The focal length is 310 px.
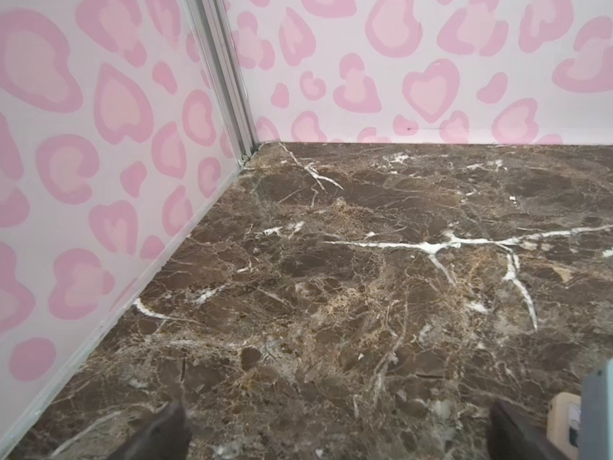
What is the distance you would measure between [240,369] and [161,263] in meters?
0.23

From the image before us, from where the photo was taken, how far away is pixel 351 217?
33.1cm

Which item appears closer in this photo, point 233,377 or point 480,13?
point 233,377

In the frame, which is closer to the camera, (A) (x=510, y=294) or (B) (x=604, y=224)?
(A) (x=510, y=294)

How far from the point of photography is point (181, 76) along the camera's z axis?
43.0 cm

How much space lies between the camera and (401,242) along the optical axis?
0.956 ft

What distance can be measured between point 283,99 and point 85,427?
0.43m

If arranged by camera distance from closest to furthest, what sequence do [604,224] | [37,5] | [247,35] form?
[604,224] < [37,5] < [247,35]

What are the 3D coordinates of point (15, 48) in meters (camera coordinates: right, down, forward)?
(-0.229, -0.134, 0.273)

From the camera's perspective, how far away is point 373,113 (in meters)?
0.46

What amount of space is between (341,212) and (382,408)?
196mm

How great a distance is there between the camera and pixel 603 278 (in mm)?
223

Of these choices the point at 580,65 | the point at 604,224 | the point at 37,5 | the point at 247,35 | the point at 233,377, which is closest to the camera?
the point at 233,377

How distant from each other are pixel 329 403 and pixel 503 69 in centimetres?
41.5

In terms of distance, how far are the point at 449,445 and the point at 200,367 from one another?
173 mm

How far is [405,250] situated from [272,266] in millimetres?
126

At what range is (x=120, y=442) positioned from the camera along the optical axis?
0.673 ft

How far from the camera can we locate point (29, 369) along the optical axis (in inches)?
11.32

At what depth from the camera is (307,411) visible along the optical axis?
0.642 feet

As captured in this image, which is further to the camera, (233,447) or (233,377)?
(233,377)

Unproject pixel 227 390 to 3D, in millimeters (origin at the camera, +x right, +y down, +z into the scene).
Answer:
(-53, 103, 217)

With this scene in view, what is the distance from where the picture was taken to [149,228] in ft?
1.30

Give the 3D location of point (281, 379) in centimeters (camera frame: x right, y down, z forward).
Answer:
(-1.7, 9.7, 21.5)
